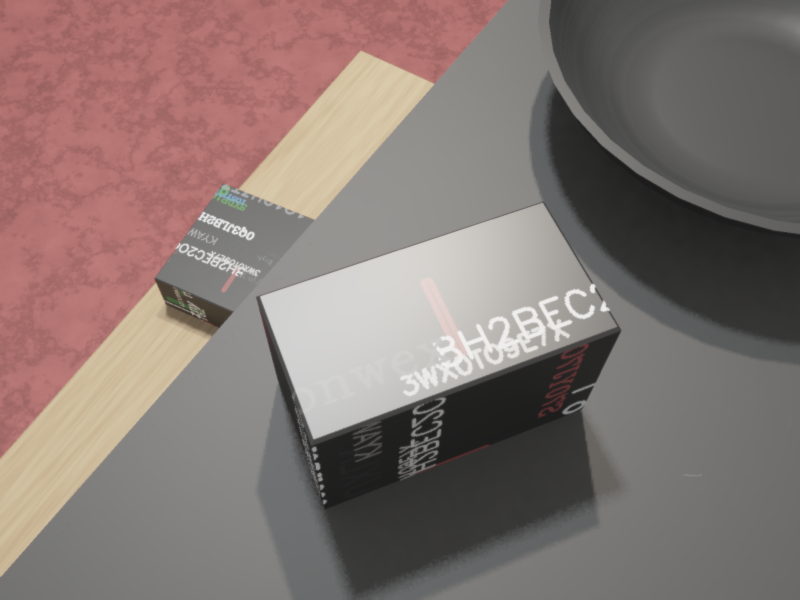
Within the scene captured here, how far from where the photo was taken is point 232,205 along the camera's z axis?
618mm

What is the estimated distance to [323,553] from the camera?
0.192 metres

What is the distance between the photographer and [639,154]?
0.240 meters

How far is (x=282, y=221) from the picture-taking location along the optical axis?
612 millimetres

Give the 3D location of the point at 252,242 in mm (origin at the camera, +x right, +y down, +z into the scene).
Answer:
(-103, -40, 602)

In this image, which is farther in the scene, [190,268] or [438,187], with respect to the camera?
[190,268]

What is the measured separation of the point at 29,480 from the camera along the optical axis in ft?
1.812

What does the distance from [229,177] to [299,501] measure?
160.0 centimetres

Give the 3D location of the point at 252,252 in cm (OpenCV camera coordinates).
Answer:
(-10.3, -3.3, 59.8)

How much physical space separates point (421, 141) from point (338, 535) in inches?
4.61

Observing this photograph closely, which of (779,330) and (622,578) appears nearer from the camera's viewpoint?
(622,578)

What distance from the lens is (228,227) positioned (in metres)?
0.609

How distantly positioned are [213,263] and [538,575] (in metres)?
0.442

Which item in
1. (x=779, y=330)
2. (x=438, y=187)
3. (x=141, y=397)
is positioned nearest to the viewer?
(x=779, y=330)

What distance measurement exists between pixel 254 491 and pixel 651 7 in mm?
191

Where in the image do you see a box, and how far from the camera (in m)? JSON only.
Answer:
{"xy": [436, 350], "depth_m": 0.170}

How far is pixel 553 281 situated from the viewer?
17.9cm

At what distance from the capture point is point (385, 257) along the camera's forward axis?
0.595 feet
